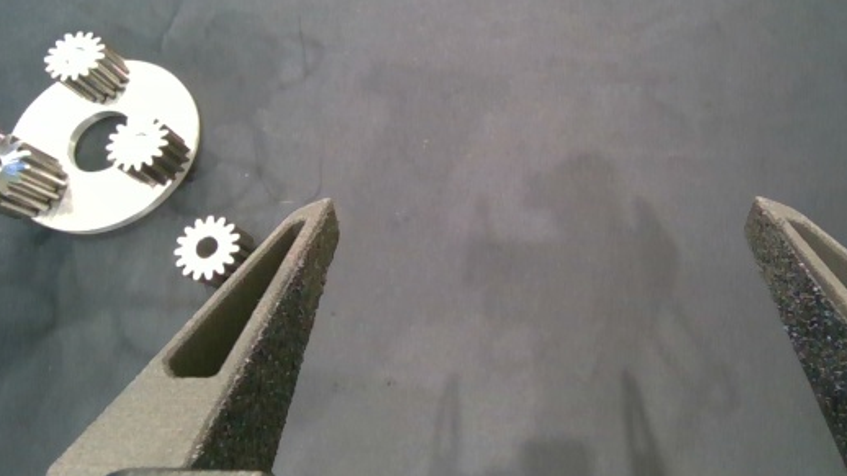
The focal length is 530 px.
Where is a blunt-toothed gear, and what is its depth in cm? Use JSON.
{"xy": [87, 67], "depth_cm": 37.0}
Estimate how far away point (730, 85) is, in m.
0.373
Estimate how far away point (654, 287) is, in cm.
33.2
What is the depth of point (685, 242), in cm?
33.9
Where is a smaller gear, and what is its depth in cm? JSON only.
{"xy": [215, 249], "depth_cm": 34.2}
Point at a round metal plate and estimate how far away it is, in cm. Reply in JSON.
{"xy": [105, 200], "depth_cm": 36.5}
